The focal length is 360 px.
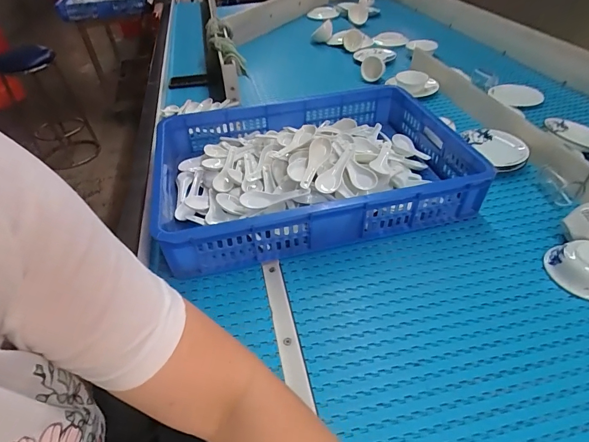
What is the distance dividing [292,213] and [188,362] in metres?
0.34

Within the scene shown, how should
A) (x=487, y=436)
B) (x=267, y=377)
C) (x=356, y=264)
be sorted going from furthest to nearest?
(x=356, y=264) → (x=487, y=436) → (x=267, y=377)

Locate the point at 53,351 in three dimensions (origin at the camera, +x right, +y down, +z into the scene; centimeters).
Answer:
(-14.0, 7.5, 20.9)

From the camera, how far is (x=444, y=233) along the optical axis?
66.2cm

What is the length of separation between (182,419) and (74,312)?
0.12 metres

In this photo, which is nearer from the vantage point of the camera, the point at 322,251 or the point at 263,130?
the point at 322,251

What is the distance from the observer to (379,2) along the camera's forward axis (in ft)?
6.23

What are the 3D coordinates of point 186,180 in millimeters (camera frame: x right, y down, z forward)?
(-232, -86, 776)

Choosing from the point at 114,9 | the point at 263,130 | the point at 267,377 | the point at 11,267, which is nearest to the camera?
the point at 11,267

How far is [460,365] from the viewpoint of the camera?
48.2 cm

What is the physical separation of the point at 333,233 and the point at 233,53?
2.192ft

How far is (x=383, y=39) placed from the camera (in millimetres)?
1505

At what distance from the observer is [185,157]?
0.85m

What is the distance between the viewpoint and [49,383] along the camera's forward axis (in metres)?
0.22

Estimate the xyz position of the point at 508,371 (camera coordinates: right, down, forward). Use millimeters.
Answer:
(280, 197, 473)

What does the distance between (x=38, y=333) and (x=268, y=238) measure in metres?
0.42

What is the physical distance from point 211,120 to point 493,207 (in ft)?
2.06

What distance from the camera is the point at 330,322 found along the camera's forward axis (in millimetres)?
536

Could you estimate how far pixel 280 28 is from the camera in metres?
1.57

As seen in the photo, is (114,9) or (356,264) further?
(114,9)

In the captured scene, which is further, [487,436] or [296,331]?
[296,331]

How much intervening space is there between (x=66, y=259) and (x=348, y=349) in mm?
397

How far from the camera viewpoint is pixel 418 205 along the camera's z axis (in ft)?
2.13
